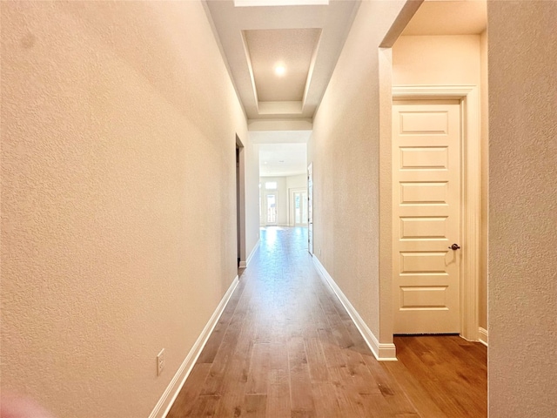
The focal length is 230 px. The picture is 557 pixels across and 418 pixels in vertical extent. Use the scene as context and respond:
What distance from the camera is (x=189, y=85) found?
1.78 meters

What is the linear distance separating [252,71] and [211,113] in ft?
5.88

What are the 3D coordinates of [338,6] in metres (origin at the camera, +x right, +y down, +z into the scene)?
(0.60, -1.99, 2.29)

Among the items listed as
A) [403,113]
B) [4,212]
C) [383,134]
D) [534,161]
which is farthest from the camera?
[403,113]

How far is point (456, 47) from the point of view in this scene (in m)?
2.13

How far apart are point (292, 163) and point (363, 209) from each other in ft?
29.0

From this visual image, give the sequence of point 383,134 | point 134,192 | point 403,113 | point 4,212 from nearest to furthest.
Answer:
point 4,212, point 134,192, point 383,134, point 403,113

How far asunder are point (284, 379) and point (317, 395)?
0.82ft

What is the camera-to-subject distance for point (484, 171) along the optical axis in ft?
6.91

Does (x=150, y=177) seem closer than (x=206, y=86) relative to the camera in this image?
Yes

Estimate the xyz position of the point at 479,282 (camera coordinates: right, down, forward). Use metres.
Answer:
(1.86, 0.68, 2.14)

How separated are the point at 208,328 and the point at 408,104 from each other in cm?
283

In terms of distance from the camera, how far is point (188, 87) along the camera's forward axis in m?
1.76

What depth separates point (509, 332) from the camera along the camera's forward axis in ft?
2.75

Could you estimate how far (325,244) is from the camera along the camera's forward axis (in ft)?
13.1

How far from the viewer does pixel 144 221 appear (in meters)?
1.17

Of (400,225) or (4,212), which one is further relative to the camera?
(400,225)

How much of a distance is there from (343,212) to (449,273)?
1.20 m

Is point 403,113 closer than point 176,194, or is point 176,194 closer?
point 176,194

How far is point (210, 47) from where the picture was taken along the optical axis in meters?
2.33

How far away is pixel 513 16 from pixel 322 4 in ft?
6.61

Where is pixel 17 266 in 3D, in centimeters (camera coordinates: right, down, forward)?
(-70, 15, 62)

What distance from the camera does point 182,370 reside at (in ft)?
5.18
